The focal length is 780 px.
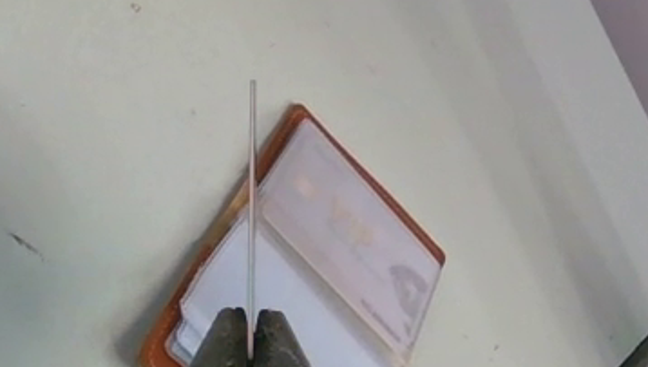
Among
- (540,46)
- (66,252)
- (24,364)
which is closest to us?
(24,364)

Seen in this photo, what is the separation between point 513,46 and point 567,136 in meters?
0.073

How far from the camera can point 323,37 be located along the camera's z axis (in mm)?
390

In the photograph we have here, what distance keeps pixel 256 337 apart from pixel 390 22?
34.2cm

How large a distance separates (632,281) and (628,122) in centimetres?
17.3

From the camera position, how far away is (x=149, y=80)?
29.4 centimetres

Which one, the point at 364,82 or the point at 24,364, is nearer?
the point at 24,364

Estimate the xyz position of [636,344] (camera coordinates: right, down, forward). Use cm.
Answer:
(19.8, 10.4, 50.6)

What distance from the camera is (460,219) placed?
41.3 centimetres

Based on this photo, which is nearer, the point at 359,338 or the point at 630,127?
the point at 359,338

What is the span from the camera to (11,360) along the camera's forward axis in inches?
8.31

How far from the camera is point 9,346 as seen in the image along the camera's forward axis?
0.213m

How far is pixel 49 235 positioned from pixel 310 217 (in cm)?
11.0

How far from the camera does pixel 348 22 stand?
1.354 feet

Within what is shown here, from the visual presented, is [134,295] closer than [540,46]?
Yes

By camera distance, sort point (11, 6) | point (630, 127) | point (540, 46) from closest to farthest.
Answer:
point (11, 6) → point (540, 46) → point (630, 127)

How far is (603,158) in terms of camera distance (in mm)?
593

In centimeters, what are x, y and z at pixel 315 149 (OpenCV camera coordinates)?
(-0.4, -1.4, 33.2)

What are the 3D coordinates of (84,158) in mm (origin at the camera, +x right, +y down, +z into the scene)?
(-81, -8, 258)

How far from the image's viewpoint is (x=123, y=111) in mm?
279

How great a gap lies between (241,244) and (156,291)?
0.039 metres

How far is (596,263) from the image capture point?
1.682 ft

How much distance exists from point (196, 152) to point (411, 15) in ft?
0.700
